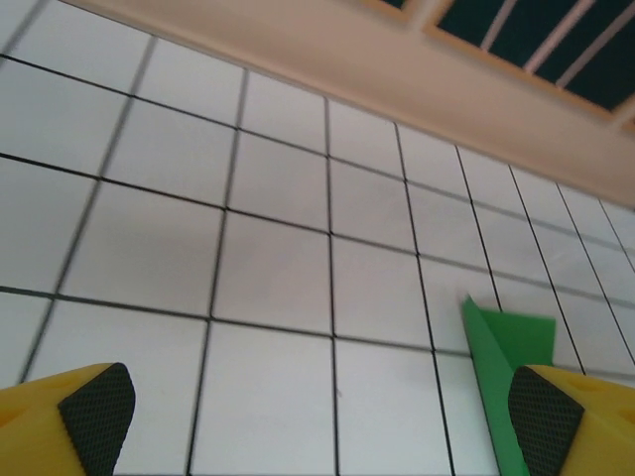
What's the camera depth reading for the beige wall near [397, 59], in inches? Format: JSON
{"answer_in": 18.6}

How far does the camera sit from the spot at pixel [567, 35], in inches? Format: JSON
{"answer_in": 17.8}

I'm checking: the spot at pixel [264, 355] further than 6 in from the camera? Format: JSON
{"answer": true}

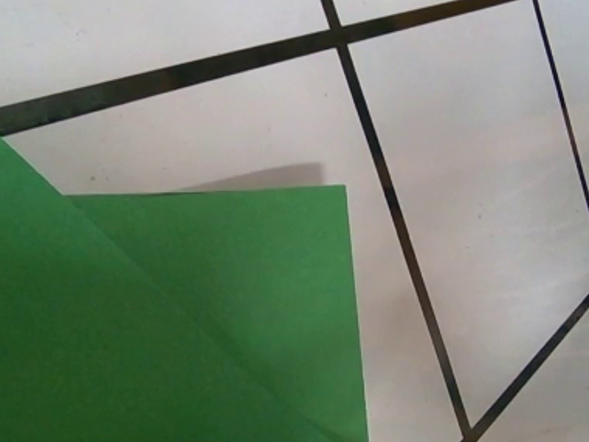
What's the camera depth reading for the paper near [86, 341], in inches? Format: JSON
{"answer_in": 3.4}

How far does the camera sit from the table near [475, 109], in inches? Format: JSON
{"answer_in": 6.6}

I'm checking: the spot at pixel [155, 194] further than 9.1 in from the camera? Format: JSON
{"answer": false}

